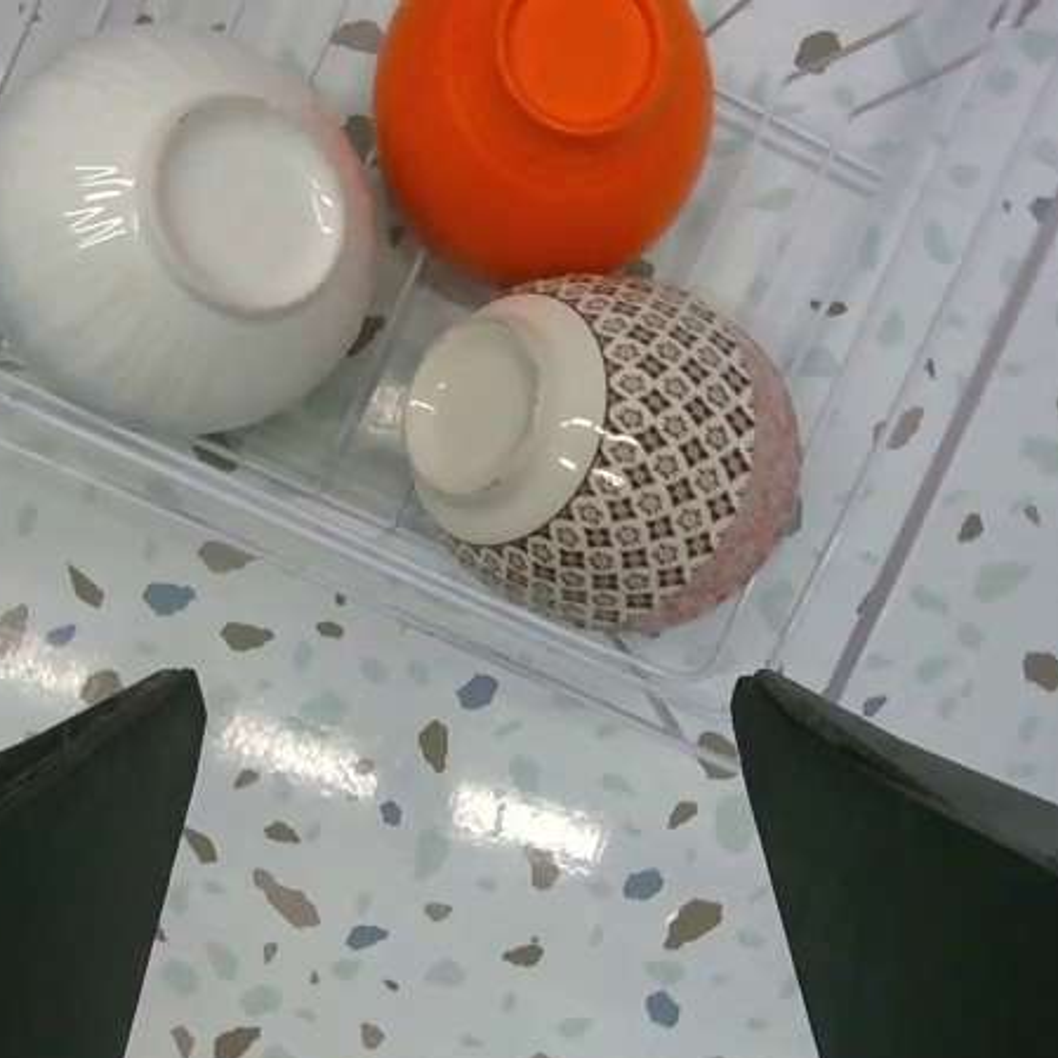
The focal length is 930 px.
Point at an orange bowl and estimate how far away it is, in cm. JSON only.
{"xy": [543, 123], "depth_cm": 25.9}
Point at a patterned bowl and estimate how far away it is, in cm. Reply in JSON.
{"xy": [602, 434], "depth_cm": 25.1}
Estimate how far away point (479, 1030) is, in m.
0.361
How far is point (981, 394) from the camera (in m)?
0.359
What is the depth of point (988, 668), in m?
0.365
